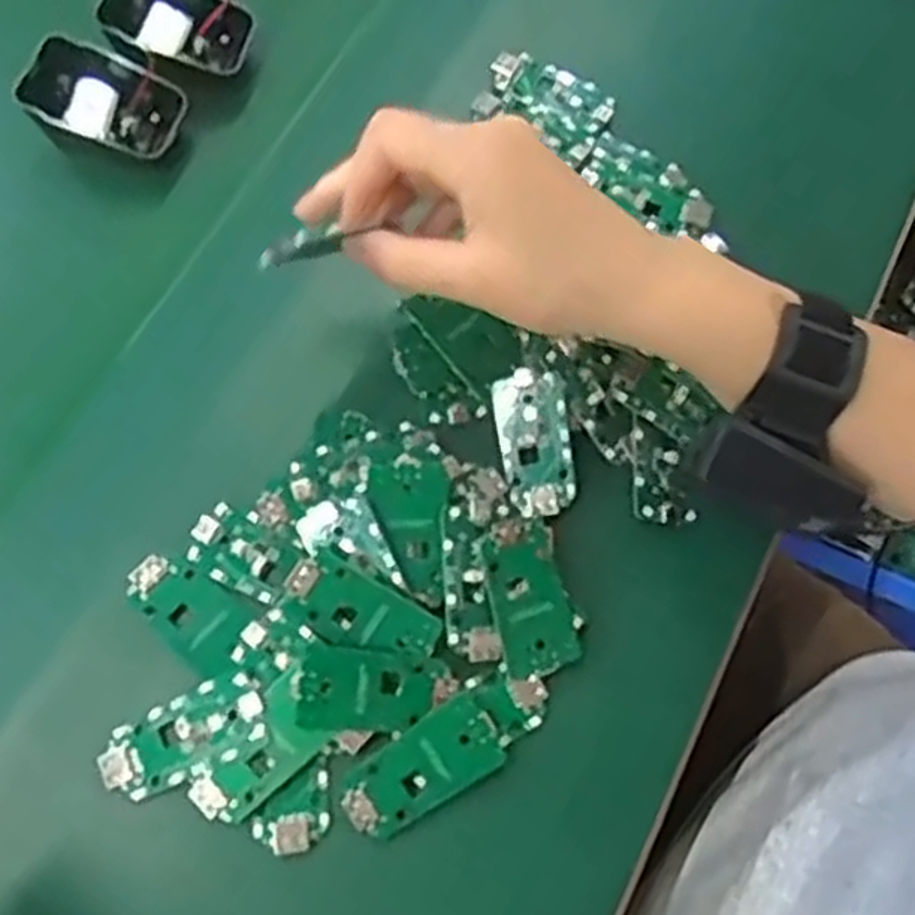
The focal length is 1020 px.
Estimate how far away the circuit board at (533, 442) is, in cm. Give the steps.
Endpoints: (523, 367), (546, 518)
True size ≈ 6.7 cm
Size in the image = √((546 - 523)² + (518 - 367)²) = 153 px
Depth = focal length · true size / size in the image = 1020 · 6.7 / 153 = 44.7 cm
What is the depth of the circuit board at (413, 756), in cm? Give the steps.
Endpoints: (346, 819), (494, 720)
True size ≈ 7.0 cm
Size in the image = √((494 - 346)² + (819 - 720)²) = 178 px
Depth = focal length · true size / size in the image = 1020 · 7.0 / 178 = 40.1 cm
